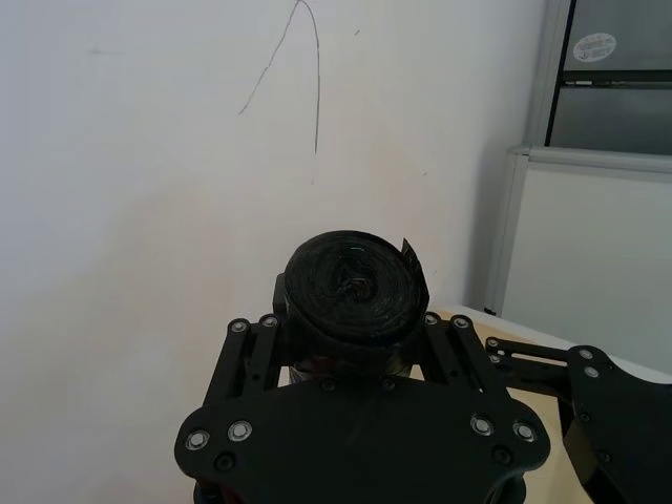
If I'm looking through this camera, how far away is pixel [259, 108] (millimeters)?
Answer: The depth is 308 mm.
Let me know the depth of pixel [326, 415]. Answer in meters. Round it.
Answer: Estimated at 0.12 m.
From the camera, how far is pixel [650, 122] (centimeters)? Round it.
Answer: I'd estimate 123 cm.
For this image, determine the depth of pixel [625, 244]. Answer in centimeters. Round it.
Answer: Depth: 82 cm.
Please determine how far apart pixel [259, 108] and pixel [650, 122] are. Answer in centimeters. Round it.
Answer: About 139 cm, straight-line.
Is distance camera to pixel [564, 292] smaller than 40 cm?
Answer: No
